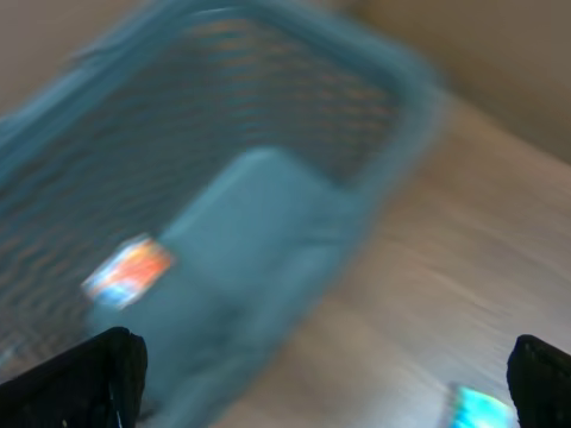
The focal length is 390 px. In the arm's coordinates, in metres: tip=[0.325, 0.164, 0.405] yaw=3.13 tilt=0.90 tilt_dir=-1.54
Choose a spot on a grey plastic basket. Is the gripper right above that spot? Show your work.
Grey plastic basket: pixel (220, 79)
Spot straight below the gripper: (339, 388)
Error right in the picture ≈ -0.137 m
Error up in the picture ≈ 0.336 m
Picture right, in the arm's axes = (cos(yaw), sin(yaw)) = (cos(3.13), sin(3.13)) = (-1.000, 0.012)
Picture up, in the arm's axes = (-sin(yaw), cos(yaw)) = (-0.012, -1.000)
Move = error right * picture right + error up * picture up = -0.137 * (-1.000, 0.012) + 0.336 * (-0.012, -1.000) = (0.133, -0.338) m
Goal = tip + move = (0.325, 0.164) + (0.133, -0.338) = (0.458, -0.174) m
Length of the move = sqrt(0.133^2 + (-0.338)^2) = 0.363 m
Lined up (within 0.02 m)? 0.363 >= 0.02, so no
